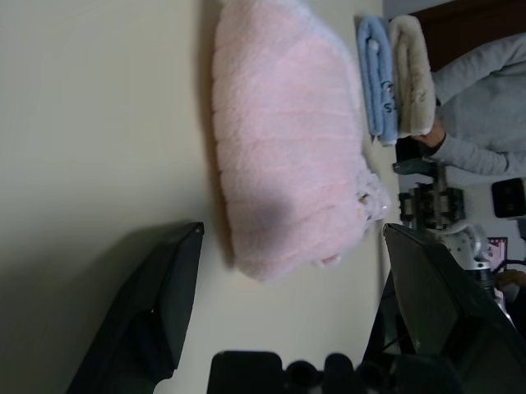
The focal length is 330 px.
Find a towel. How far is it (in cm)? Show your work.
Location: (375, 48)
Opposite edges: (363, 82), (392, 79)
Apparent span = √((392 − 363)² + (82 − 79)²) = 29 px
True span ≈ 3.9 cm
Depth = focal length × true span ÷ apparent span = 330 × 3.9 ÷ 29 = 44.4 cm
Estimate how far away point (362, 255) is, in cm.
39.7
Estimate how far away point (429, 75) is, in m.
0.433
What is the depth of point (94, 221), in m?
0.092
